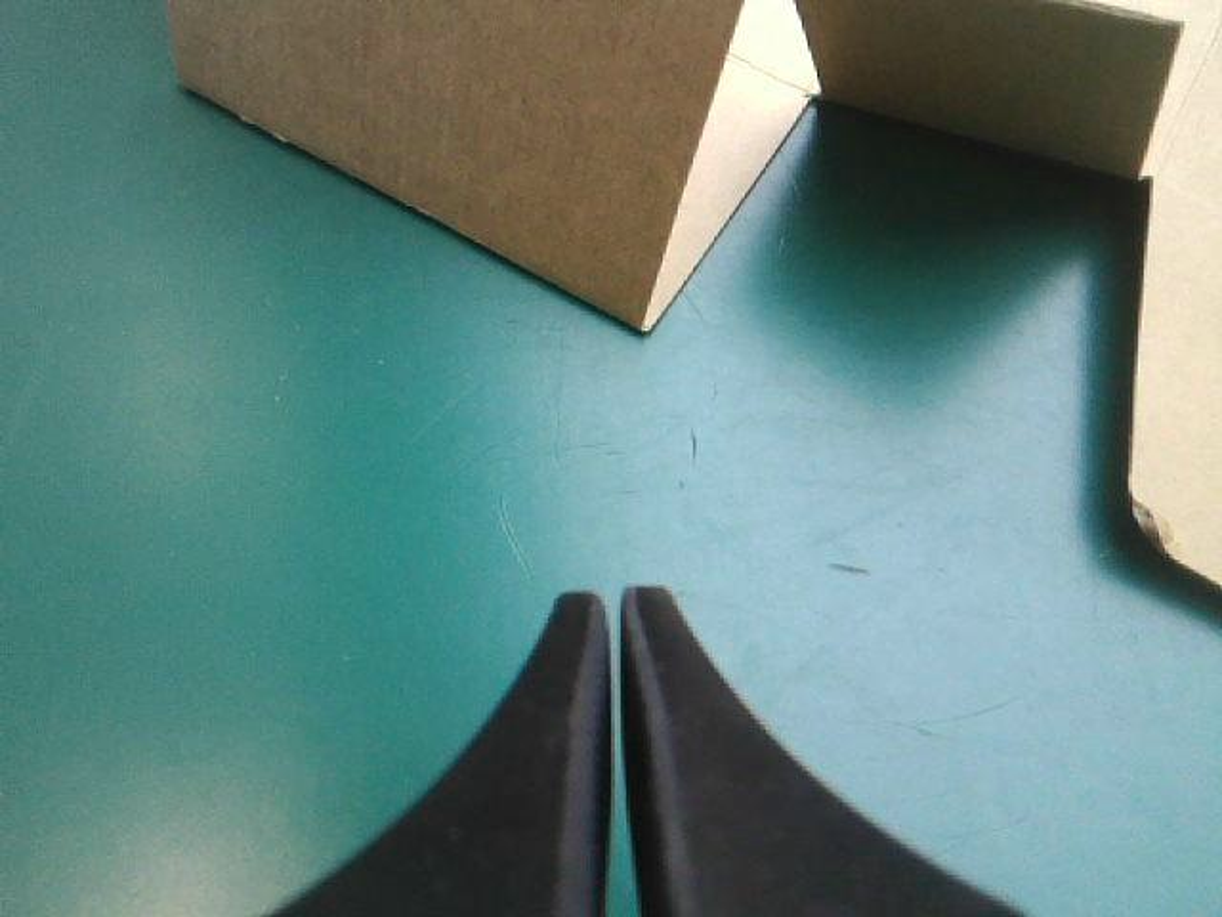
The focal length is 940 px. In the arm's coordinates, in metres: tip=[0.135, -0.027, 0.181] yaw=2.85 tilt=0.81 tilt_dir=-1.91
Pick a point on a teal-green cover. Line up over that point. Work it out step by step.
Teal-green cover: at (287, 480)
Going straight down, the gripper lands at: (594, 752)
Gap right in the image ≈ -0.081 m
Gap up in the image ≈ 0.071 m
Image right, in the arm's axes = (cos(yaw), sin(yaw)) = (cos(2.85), sin(2.85)) = (-0.958, 0.287)
Image up, in the arm's axes = (-sin(yaw), cos(yaw)) = (-0.287, -0.958)
Move = gap right × image right + gap up × image up = -0.081 × (-0.958, 0.287) + 0.071 × (-0.287, -0.958) = (0.057, -0.091) m
Target = tip + move = (0.135, -0.027) + (0.057, -0.091) = (0.192, -0.118) m
Distance to move = √(0.057² + (-0.091)²) = 0.107 m
Already lined up (within 0.02 m)? 0.107 ≥ 0.02, so no
